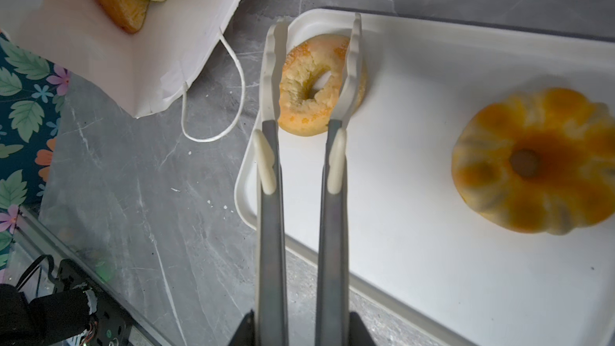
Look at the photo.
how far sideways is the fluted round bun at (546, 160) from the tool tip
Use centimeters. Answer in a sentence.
To be in line with the fluted round bun at (546, 160), the fingertips should slide 16.6 cm right.
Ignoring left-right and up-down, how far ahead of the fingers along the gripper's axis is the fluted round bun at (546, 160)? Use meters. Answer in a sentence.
Along where the gripper points, the separation between its tips and the fluted round bun at (546, 160) is 0.098 m.
